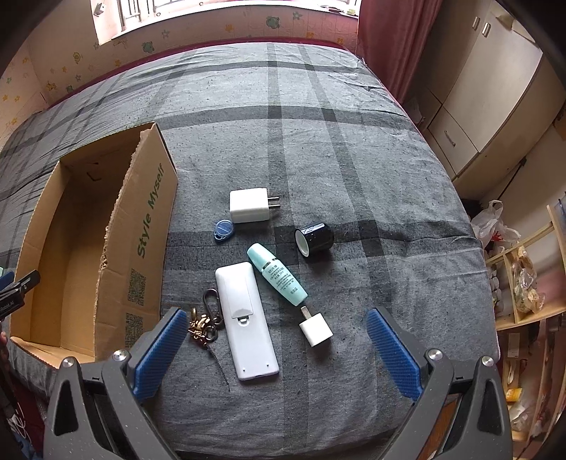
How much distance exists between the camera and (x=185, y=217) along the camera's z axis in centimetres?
28.5

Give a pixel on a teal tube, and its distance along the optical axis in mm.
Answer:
(276, 274), 241 mm

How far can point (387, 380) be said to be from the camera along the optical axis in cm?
20.4

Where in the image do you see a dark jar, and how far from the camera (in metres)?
(314,240), 0.249 metres

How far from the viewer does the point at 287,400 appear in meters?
0.200

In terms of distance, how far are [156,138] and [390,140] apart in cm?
42.8

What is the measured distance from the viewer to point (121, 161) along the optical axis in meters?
0.252

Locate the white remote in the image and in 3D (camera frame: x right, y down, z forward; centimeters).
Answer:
(246, 320), at (-3.6, 8.1, 22.5)

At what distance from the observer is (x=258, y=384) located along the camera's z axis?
0.679ft

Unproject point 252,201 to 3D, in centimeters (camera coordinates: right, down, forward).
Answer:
(-3.5, -5.7, 27.8)

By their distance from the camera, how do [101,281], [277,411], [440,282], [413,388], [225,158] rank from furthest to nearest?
[225,158] > [440,282] > [277,411] > [101,281] > [413,388]

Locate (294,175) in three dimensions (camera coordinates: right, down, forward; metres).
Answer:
(0.024, -0.107, 0.320)

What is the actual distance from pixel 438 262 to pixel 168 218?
403 mm

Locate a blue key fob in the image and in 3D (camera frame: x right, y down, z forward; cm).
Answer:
(223, 228), at (-7.3, -2.3, 28.1)

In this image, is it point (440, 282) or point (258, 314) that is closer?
point (258, 314)

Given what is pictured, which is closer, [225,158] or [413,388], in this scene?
[413,388]

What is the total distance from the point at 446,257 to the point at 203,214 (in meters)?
0.375

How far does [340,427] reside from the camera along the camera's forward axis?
183mm

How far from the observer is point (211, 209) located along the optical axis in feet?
0.967

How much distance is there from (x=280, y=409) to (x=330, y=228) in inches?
9.30

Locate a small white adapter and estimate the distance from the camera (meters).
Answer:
(316,330), 0.217 meters

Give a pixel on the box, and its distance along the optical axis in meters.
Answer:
(148, 233), 0.217 meters

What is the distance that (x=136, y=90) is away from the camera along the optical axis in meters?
0.452
